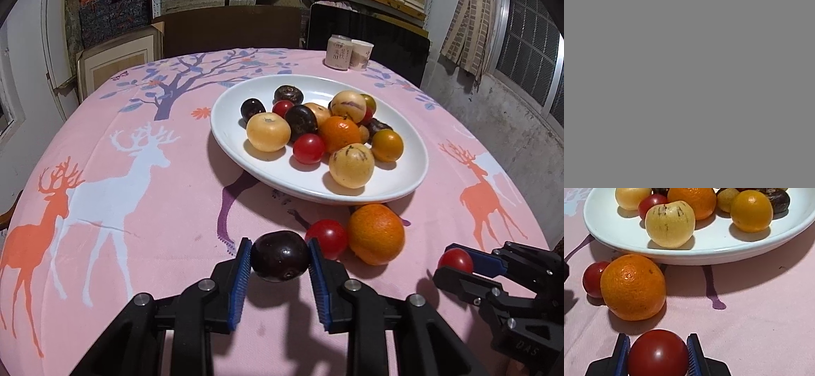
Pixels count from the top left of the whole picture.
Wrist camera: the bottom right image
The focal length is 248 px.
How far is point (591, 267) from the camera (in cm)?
19.4
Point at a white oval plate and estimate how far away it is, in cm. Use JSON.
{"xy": [798, 230], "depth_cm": 15.8}
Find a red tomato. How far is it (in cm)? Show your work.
Location: (595, 278)
Edge pixels: (590, 296), (597, 262)
Size in pixels = √((597 - 590)² + (296 - 262)²) = 35 px
True size ≈ 2.8 cm
Distance = focal length · true size / size in pixels = 248 · 2.8 / 35 = 19.8 cm
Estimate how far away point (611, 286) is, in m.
0.16
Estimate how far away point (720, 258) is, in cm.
16.6
